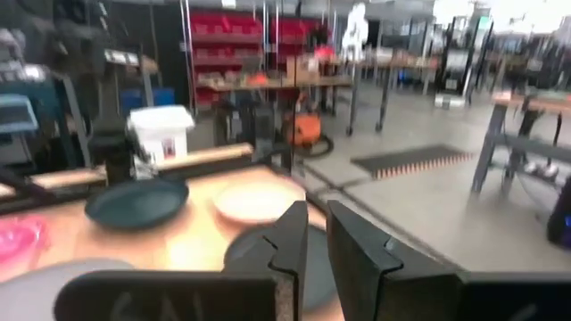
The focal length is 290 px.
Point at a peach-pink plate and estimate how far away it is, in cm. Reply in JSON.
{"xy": [252, 201], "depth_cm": 62.4}
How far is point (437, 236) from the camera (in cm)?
187.8
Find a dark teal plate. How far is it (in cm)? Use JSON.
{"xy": [137, 204], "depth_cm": 59.3}
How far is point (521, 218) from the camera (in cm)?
207.9
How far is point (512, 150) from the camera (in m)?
2.21
